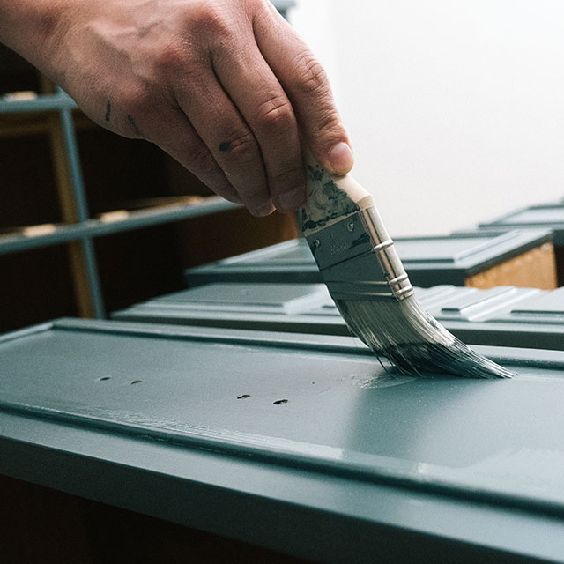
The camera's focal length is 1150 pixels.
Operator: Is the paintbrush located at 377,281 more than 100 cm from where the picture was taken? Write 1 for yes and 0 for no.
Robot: 0
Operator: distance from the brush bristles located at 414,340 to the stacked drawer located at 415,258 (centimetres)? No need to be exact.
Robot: Roughly 38 cm.
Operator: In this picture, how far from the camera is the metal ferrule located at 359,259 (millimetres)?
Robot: Roughly 564 mm.
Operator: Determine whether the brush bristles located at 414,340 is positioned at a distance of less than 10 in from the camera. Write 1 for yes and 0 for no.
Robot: 0
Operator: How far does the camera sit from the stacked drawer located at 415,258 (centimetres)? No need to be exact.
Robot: Roughly 95 cm.
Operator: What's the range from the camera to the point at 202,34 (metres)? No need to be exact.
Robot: Roughly 0.55 m.
